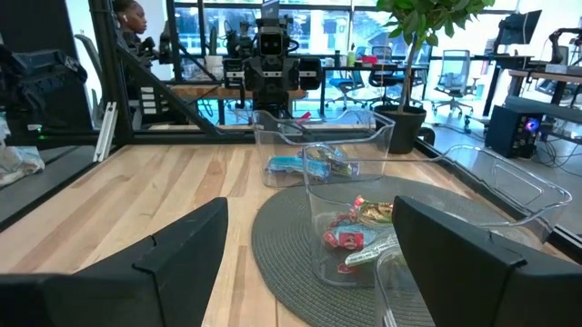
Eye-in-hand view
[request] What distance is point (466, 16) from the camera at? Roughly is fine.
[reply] About 547 mm
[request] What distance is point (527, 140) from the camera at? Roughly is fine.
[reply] About 2939 mm
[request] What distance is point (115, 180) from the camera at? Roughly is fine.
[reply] About 550 mm
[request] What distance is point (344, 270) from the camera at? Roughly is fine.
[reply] About 329 mm
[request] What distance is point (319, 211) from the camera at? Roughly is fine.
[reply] About 397 mm
